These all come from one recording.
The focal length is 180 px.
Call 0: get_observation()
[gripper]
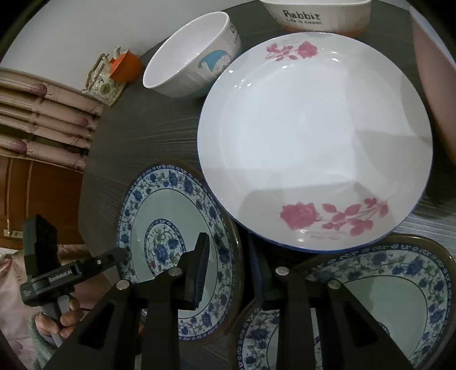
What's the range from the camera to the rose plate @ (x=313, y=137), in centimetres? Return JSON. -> {"answer_cm": 10.5}
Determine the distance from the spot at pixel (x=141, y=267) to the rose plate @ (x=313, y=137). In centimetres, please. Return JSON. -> {"answer_cm": 21.9}
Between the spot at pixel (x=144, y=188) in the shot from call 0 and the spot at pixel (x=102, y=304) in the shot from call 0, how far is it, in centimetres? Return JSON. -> {"answer_cm": 14.8}
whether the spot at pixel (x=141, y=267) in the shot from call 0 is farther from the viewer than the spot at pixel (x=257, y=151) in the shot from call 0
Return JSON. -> {"answer": true}
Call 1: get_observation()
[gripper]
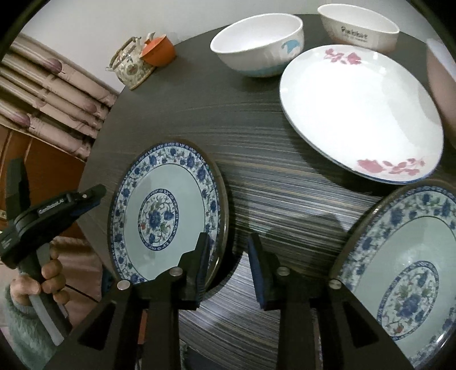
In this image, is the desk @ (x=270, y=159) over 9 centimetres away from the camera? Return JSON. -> {"answer": true}
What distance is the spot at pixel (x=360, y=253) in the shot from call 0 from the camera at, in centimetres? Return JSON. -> {"answer_cm": 7.1}
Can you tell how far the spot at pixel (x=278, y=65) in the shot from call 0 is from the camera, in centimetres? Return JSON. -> {"answer_cm": 11.5}
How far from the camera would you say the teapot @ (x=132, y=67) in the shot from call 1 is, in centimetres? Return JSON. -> {"answer_cm": 31.2}
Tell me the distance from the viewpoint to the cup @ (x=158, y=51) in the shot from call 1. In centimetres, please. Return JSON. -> {"answer_cm": 27.4}
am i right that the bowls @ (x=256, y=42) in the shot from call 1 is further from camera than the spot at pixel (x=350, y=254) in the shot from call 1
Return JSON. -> {"answer": true}
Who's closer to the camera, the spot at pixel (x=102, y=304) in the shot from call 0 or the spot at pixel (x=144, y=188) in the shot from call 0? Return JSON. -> {"answer": "spot at pixel (x=102, y=304) in the shot from call 0"}
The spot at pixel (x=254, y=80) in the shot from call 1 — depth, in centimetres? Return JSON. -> {"answer_cm": 18.4}
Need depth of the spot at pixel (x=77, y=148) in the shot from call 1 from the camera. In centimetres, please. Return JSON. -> {"answer_cm": 60.8}
